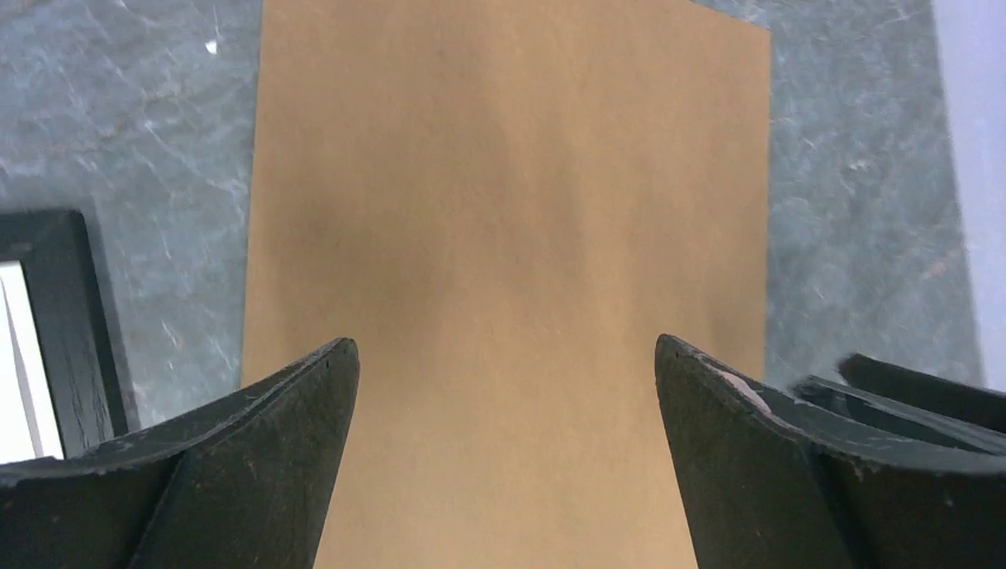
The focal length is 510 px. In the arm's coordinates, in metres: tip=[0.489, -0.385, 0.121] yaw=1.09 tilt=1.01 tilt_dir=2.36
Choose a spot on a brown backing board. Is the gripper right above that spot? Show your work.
Brown backing board: at (511, 145)
Where the gripper would land: (416, 337)
Offset right in the picture ≈ 0.048 m
Offset up in the picture ≈ 0.097 m
Picture right, in the arm's axes = (cos(yaw), sin(yaw)) = (cos(1.09), sin(1.09)) = (0.462, 0.887)
Picture up, in the arm's axes = (-sin(yaw), cos(yaw)) = (-0.887, 0.462)
Move = offset right × picture right + offset up × picture up = 0.048 × (0.462, 0.887) + 0.097 × (-0.887, 0.462) = (-0.064, 0.087) m
Target = tip + move = (0.489, -0.385) + (-0.064, 0.087) = (0.425, -0.298) m
Distance to move = √((-0.064)² + 0.087²) = 0.108 m
Lined up (within 0.02 m)? 0.108 ≥ 0.02, so no
